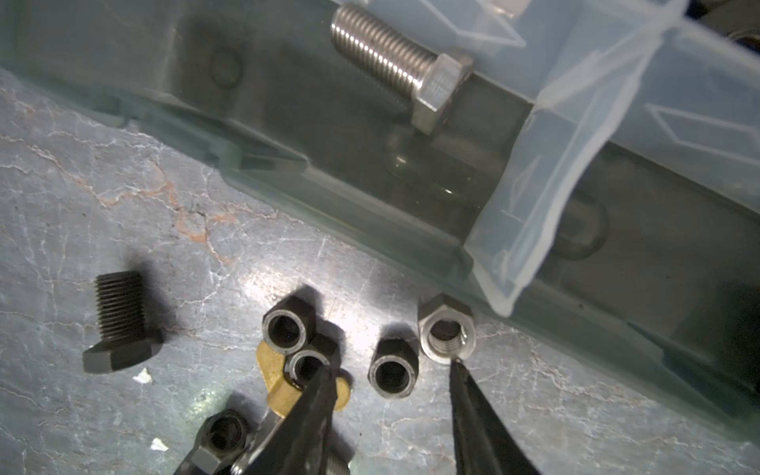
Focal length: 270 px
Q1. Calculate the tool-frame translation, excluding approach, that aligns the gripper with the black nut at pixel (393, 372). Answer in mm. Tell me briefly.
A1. Shift 1 millimetre left and 23 millimetres down.

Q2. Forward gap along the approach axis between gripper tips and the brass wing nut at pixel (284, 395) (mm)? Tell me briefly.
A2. Approximately 15 millimetres.

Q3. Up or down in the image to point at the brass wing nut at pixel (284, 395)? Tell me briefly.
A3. Down, as the camera sees it.

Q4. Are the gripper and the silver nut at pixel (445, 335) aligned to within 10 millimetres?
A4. No

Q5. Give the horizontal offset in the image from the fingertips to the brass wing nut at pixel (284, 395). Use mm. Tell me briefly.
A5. 50 millimetres left, roughly.

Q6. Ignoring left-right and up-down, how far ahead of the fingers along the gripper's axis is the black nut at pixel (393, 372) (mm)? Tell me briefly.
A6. About 23 millimetres.

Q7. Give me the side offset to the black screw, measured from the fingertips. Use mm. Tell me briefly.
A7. My estimate is 127 millimetres left.

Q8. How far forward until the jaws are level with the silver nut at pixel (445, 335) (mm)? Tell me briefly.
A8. Approx. 31 millimetres.

